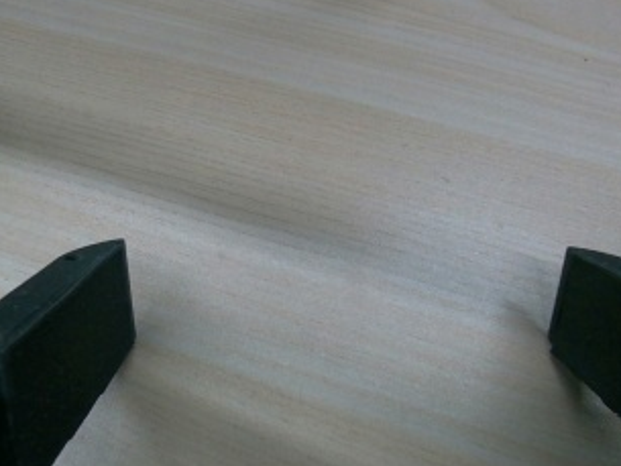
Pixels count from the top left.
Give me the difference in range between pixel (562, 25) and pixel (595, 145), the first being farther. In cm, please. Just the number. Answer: 2.2
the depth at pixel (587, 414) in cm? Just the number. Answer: 9.3
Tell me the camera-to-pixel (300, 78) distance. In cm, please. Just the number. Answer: 13.4
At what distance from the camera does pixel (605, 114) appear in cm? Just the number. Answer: 13.0
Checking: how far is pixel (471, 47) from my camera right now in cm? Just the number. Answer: 14.1
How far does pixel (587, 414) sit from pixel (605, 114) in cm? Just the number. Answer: 8.6
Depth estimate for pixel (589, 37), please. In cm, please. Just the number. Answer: 14.5
